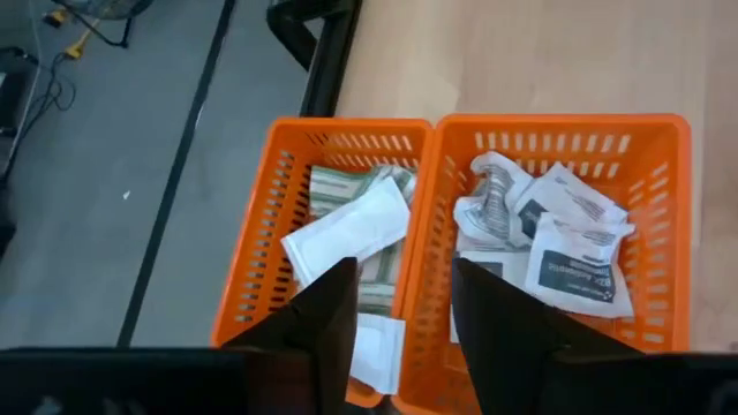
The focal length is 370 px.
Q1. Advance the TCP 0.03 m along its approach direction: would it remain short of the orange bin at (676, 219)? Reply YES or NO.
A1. YES

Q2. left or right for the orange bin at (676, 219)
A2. right

